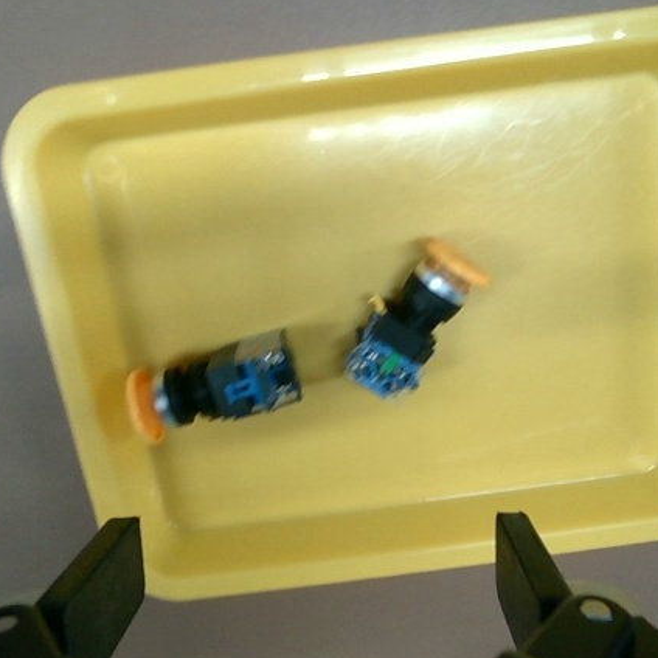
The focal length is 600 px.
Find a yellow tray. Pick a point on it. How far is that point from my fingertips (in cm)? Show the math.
Where the fingertips would meet: pixel (319, 525), depth ≈ 16.4 cm
Yellow tray: pixel (205, 207), depth ≈ 29.7 cm
Forward = object depth - fingertip depth = 29.7 - 16.4 = 13.3 cm
Right of the fingertips ≈ -6.5 cm
Down from the fingertips ≈ -10.9 cm
Straight-line distance = √(forward² + right² + down²) = √(13.3² + (-6.5)² + (-10.9)²) = 18.4 cm
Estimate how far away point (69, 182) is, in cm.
28.5
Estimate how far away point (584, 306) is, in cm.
31.3
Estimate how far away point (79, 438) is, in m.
0.30
